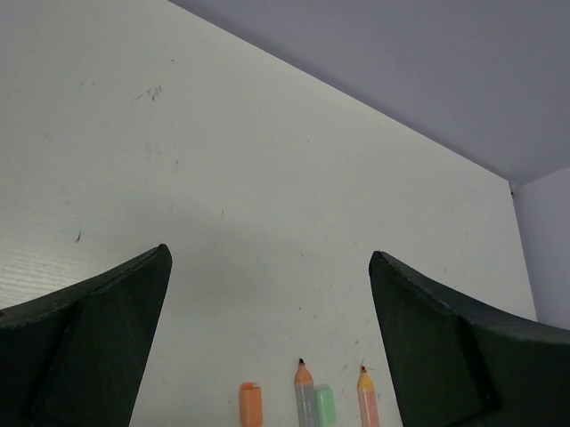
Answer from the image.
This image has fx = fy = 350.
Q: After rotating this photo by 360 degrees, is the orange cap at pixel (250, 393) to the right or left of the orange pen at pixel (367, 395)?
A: Left
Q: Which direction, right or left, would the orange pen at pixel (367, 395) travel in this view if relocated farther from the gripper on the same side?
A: Right
